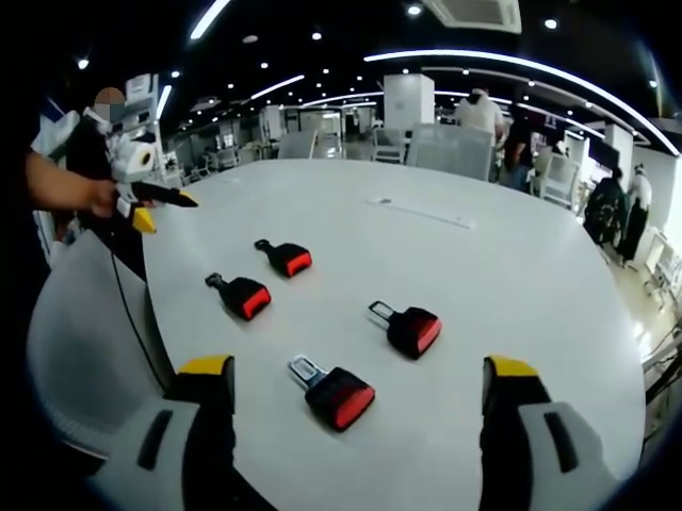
depth check: the spot at pixel <387, 432> vs the spot at pixel <334, 291>, which is farther
The spot at pixel <334, 291>
Who's closer to the camera, the spot at pixel <339, 307> or the spot at pixel <282, 429>?
The spot at pixel <282, 429>
Camera-to-spot at pixel <356, 102> range? Measure in inches.
~215.2 inches
What's the distance from my viewpoint to the spot at pixel <391, 136>? Measure in inches.
~109.6 inches
